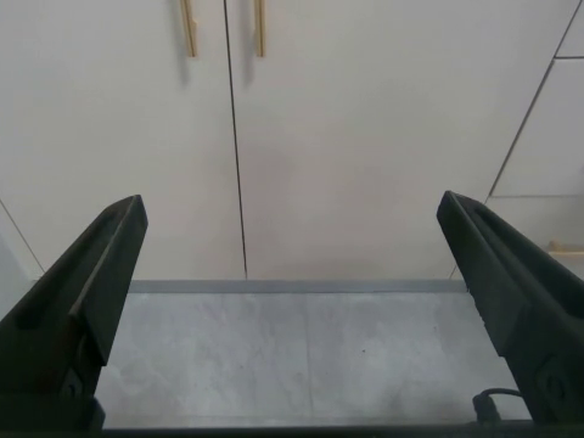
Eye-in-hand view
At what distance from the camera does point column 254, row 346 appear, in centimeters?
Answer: Around 78.0 cm.
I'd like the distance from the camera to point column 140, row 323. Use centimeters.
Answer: Around 80.2 cm.
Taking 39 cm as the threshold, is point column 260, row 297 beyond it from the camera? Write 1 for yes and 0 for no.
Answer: 1
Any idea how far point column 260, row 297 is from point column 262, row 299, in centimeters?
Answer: Around 0.7 cm.
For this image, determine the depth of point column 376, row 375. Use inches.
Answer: Around 29.6 in.
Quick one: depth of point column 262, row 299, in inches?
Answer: Around 33.9 in.
